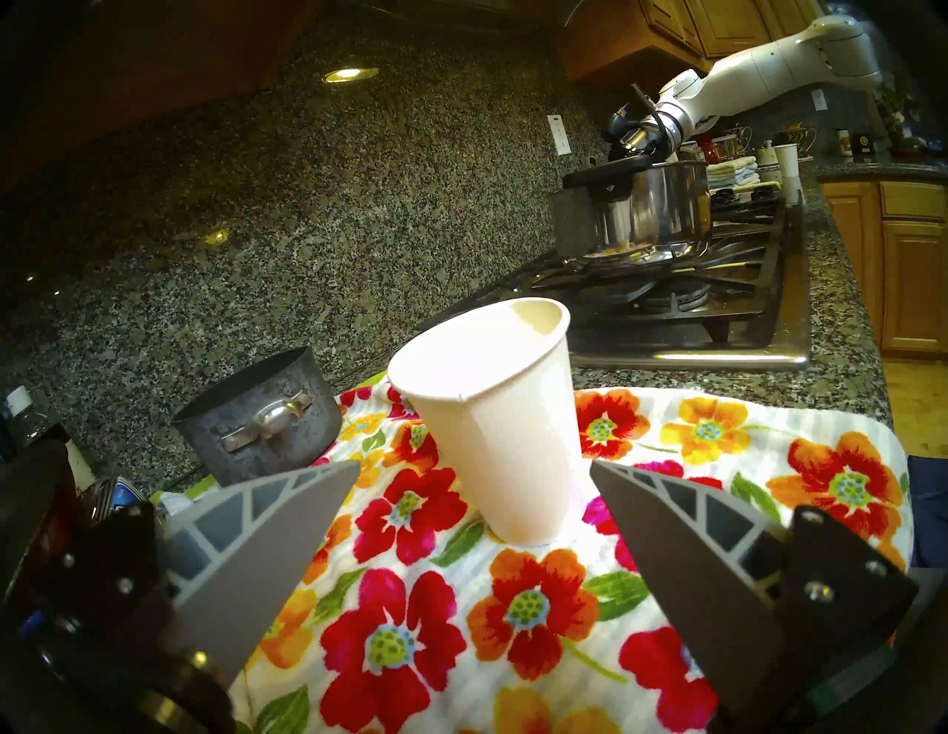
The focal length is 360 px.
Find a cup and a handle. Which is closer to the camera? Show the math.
Cup: pixel (515, 452), depth ≈ 14.3 cm
Handle: pixel (281, 414), depth ≈ 30.6 cm
Comparison: 14.3 < 30.6
Closer: cup
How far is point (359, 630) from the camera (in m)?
0.16
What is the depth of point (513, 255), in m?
0.83
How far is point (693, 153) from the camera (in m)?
1.05
